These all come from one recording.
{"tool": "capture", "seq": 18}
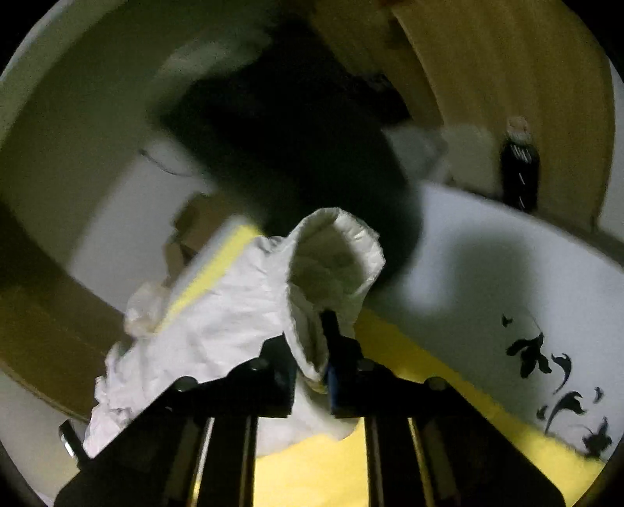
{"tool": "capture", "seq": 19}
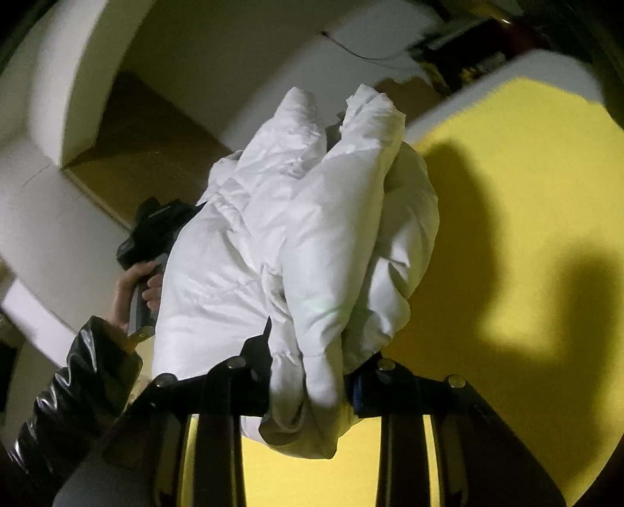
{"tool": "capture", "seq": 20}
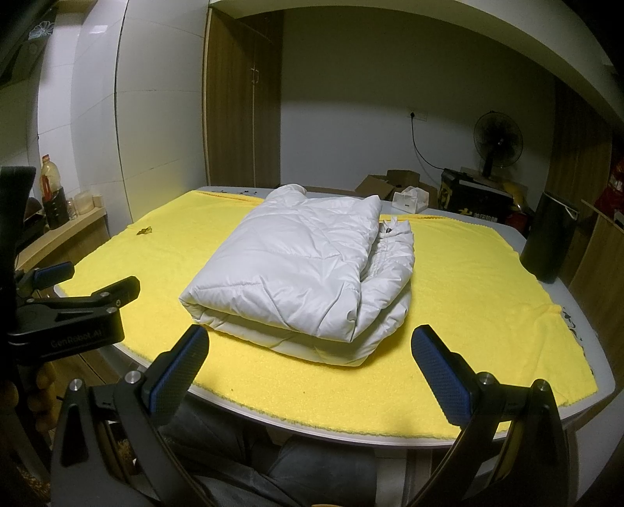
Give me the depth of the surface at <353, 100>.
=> ~170.6 centimeters.
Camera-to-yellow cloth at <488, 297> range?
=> ~40.9 centimeters.
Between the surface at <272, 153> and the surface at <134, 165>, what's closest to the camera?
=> The surface at <134, 165>.
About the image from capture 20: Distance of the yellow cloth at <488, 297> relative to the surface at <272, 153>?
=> ~199.7 centimeters.
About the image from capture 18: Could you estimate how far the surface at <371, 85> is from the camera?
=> ~126.4 centimeters.
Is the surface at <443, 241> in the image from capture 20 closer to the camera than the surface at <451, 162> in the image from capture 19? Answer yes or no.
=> No.
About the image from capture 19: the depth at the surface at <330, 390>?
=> ~7.4 centimeters.
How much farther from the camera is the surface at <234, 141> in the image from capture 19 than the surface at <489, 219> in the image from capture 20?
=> 31.7 centimeters.
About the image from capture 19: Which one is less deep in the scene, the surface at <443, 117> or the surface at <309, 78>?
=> The surface at <443, 117>.
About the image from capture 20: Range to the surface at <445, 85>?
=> ~137.8 centimeters.
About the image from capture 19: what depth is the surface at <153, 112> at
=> ~125.0 centimeters.
